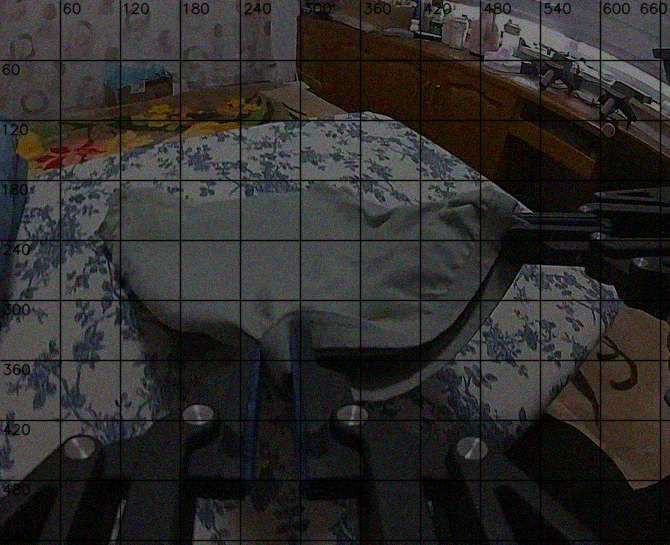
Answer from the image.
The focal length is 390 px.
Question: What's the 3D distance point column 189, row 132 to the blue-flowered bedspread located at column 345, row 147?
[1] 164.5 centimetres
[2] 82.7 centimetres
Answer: [2]

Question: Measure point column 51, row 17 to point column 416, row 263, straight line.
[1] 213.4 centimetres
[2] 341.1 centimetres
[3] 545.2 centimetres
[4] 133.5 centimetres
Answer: [1]

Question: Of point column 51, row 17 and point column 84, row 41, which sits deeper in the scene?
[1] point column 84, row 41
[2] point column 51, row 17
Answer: [1]

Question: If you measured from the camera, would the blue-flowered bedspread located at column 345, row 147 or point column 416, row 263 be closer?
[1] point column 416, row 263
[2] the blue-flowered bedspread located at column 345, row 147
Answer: [1]

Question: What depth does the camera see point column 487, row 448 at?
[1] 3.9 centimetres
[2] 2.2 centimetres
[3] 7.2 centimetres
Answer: [3]

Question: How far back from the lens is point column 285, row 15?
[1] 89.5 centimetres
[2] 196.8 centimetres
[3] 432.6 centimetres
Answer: [2]

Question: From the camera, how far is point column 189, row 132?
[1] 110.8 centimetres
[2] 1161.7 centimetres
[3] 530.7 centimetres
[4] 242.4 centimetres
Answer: [1]

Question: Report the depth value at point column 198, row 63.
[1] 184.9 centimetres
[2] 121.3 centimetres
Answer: [1]

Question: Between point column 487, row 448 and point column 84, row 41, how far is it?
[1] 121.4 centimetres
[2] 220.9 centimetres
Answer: [2]

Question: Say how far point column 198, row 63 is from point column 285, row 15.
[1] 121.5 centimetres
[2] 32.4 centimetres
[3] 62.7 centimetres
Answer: [3]

